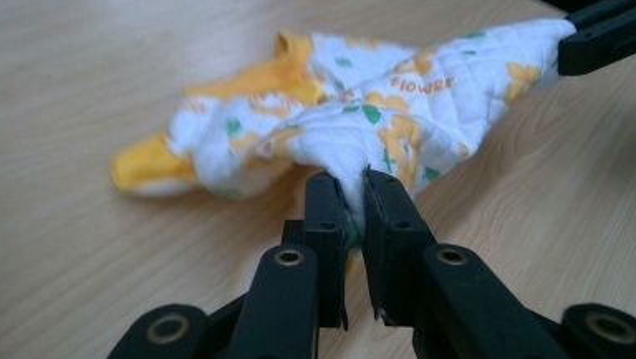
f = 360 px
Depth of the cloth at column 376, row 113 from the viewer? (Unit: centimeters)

15.0 cm.

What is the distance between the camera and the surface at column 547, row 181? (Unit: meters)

0.274 m.

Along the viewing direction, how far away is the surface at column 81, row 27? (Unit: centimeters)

31.7 cm.

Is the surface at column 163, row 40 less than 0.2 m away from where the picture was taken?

No.

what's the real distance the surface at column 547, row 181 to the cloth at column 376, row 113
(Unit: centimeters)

19.6 cm.

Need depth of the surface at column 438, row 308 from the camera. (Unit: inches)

2.5 in.

